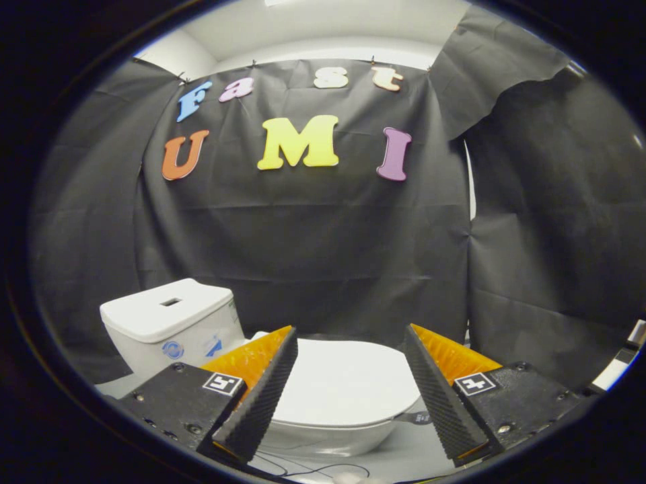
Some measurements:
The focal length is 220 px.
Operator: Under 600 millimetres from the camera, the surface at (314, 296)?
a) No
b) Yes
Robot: a)
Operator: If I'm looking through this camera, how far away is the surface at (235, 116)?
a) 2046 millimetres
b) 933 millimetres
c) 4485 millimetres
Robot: b)
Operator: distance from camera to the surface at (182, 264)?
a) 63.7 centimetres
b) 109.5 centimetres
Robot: b)
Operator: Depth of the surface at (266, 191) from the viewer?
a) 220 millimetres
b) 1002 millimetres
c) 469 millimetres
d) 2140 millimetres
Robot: b)
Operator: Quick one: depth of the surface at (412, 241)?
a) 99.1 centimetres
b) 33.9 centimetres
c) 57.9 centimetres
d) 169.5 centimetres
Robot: a)
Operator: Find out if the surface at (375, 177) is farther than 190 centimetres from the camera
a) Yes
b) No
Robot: b)
